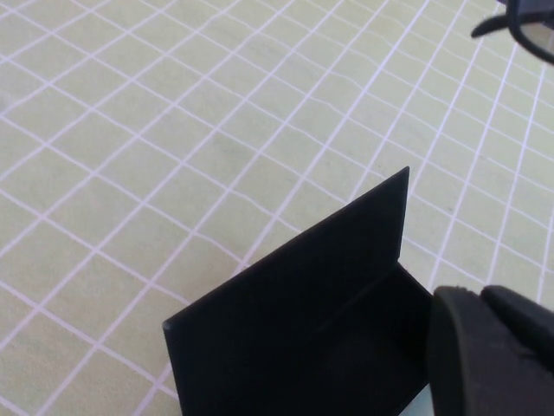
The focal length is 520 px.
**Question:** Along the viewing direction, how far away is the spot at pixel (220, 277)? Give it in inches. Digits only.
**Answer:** 13

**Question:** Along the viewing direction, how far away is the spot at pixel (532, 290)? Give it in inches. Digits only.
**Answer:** 15

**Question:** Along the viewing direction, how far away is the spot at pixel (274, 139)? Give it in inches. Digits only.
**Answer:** 17

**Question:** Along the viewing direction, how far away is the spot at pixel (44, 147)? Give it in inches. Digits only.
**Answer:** 15

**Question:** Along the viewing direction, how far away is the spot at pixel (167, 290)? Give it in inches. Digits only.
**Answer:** 12

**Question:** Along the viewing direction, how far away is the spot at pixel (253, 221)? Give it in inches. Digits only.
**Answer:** 14

